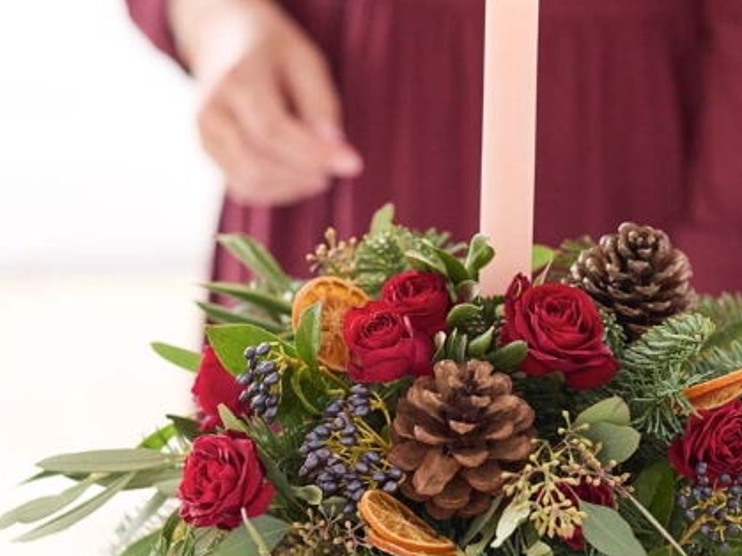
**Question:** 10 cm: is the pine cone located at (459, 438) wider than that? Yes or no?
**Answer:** no

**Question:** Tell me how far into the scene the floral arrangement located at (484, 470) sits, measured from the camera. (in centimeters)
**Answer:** 81.5 cm from the camera.

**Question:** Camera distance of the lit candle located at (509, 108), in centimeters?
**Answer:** Depth: 86.2 cm.

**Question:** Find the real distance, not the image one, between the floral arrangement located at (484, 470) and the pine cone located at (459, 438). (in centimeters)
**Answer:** I'd say 1.6 cm.

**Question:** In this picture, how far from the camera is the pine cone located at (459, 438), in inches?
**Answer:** 32.2 in or so.

